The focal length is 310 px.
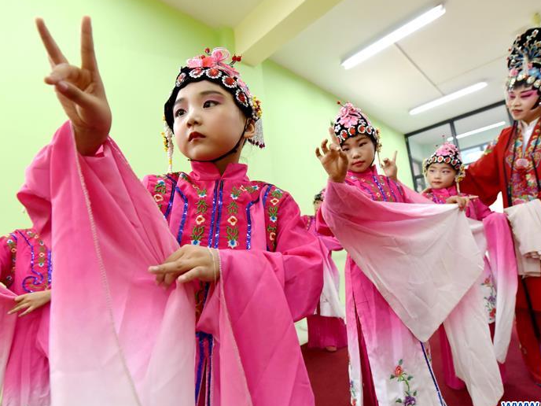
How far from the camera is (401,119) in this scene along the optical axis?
566cm

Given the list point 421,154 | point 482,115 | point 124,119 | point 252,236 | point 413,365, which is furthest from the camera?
point 421,154

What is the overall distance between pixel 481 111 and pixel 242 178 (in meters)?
6.08

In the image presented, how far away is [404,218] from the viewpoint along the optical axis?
122 centimetres

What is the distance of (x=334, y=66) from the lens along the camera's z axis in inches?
152

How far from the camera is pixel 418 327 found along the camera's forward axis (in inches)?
45.3

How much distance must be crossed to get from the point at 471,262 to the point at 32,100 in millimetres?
2388

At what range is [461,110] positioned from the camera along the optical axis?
5.48 meters

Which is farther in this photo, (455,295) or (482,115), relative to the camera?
(482,115)

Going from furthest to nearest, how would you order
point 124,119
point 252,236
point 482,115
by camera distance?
point 482,115, point 124,119, point 252,236

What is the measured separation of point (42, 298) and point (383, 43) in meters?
3.67

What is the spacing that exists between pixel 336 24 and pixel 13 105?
2854mm

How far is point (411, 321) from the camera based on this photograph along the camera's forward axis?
115 cm

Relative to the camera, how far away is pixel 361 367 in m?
1.29

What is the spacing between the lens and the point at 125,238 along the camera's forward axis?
584mm

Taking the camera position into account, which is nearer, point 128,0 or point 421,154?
point 128,0

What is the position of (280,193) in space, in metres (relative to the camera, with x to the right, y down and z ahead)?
(0.03, -0.03, 0.90)

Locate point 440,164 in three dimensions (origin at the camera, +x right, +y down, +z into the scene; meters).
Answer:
(1.24, -0.29, 2.29)

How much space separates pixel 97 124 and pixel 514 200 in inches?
85.7

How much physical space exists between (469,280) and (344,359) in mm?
1445

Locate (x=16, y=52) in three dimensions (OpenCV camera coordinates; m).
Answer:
(-1.45, -0.86, 1.78)

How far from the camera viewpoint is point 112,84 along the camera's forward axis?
6.96 feet

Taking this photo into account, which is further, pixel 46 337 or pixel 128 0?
pixel 128 0
